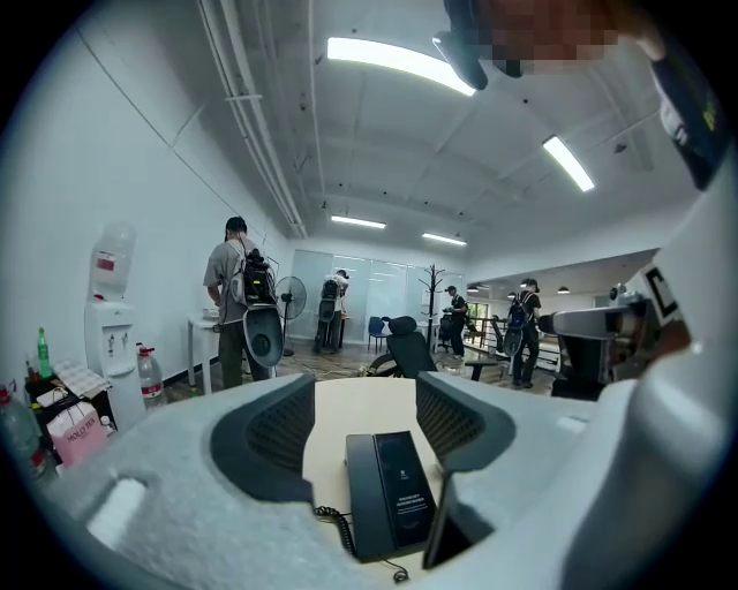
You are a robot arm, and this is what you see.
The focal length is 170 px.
What's the depth of the spot at 288,299 in this frame, in centimetres? Spell it out. three hundred four centimetres
Give me the range from the camera to the spot at 413,297. [centimetres] Spell it out. five hundred five centimetres
Please tell me the depth of the spot at 419,262 as seen from the camera. [centimetres] Spell it out. five hundred eighteen centimetres
Report the depth value at the spot at 346,391. [centimetres] Spell it out. sixty centimetres
What depth would a depth sensor at the camera report for the spot at 498,333, in centimetres? Spell it out. three hundred thirty-seven centimetres
the depth at the spot at 359,251, in centimetres? Spell it out. four hundred eighty-six centimetres
Estimate how far from the lens the spot at 305,363 is. [centimetres] Spell it out. two hundred sixty-six centimetres
